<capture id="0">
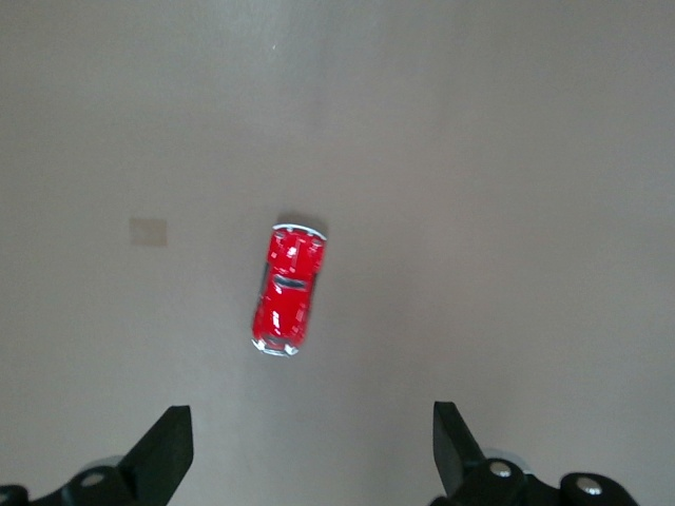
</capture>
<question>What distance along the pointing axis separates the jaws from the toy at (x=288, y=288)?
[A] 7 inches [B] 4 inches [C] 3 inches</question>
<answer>[A] 7 inches</answer>
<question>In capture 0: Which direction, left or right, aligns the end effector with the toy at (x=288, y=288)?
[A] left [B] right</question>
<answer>[A] left</answer>
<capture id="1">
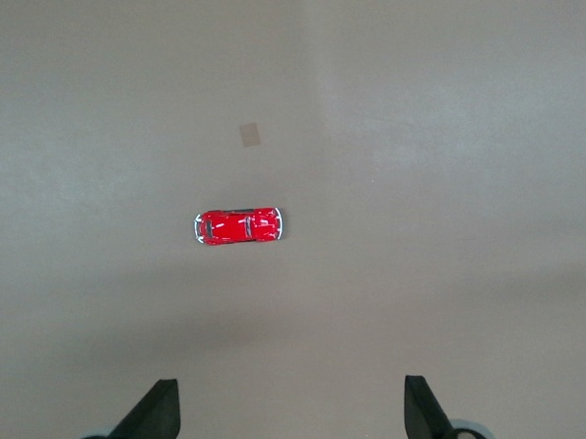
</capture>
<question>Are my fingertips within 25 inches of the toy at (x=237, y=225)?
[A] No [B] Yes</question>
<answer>[B] Yes</answer>
